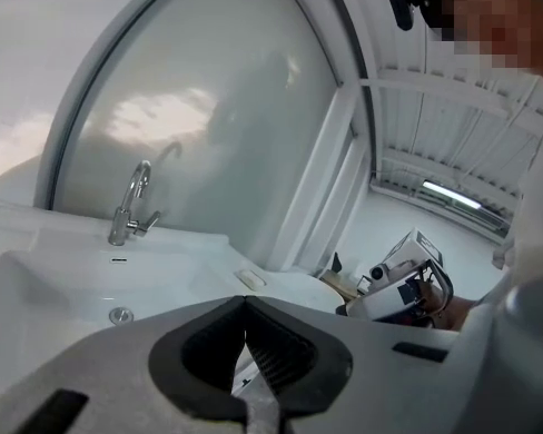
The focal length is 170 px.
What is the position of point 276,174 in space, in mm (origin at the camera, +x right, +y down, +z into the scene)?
(40, -313, 1210)

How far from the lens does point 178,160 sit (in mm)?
618

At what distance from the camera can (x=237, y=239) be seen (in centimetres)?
112.2

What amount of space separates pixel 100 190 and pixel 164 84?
466 millimetres

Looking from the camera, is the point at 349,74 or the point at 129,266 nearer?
the point at 129,266

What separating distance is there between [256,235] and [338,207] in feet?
5.172

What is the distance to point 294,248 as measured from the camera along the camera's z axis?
1598 mm

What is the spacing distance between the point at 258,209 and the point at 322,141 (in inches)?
37.92

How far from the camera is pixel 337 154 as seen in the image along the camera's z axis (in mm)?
1602

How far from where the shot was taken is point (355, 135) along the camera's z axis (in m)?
2.349

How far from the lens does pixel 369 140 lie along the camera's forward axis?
100.13 inches

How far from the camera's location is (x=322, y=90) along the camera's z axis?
1.325 metres

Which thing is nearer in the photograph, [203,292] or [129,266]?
[129,266]

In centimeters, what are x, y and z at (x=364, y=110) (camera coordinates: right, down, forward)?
(121.6, -132.1, 183.4)

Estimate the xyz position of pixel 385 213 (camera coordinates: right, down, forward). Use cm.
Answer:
(286.5, -9.1, 391.9)

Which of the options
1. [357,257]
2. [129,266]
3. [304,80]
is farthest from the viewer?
[357,257]

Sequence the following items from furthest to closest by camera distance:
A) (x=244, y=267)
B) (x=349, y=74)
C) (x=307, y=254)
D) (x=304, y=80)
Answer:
1. (x=307, y=254)
2. (x=349, y=74)
3. (x=304, y=80)
4. (x=244, y=267)

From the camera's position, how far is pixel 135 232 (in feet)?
1.308

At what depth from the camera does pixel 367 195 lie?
161.40 inches

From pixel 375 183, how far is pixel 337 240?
2027 millimetres

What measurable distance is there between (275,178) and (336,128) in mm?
888

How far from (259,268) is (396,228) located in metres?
4.400

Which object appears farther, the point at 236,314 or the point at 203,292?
the point at 203,292
